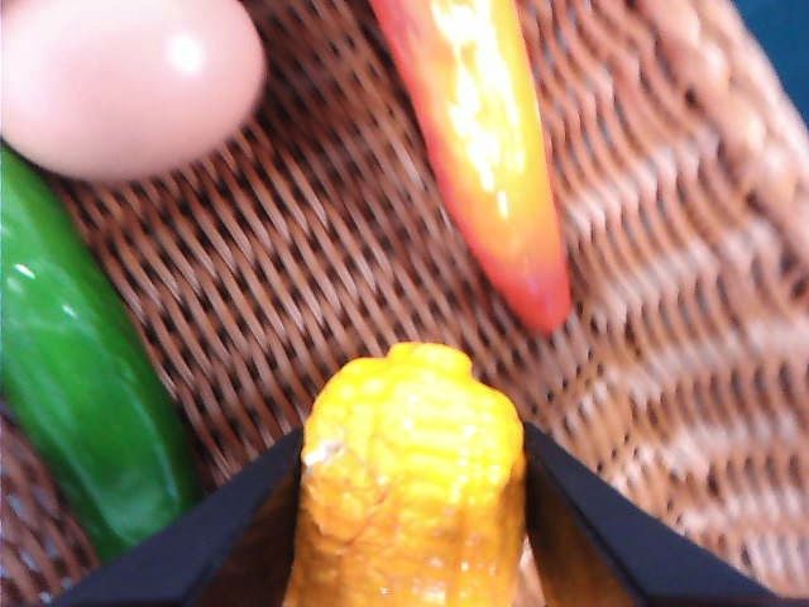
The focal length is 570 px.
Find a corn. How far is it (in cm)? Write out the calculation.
Location: (411, 515)
Edges: (302, 473), (523, 478)
Size in the image = √((523 - 302)² + (478 - 473)²) = 221 px
Physical size ≈ 3.8 cm
Depth = focal length · physical size / size in the image = 570 · 3.8 / 221 = 9.8 cm
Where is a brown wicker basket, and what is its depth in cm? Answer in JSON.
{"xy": [273, 262], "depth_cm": 15.2}
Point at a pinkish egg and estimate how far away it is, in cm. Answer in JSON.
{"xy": [121, 89], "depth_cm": 11.9}
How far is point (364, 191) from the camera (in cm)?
15.3
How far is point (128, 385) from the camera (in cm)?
12.7
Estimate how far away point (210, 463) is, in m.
0.146
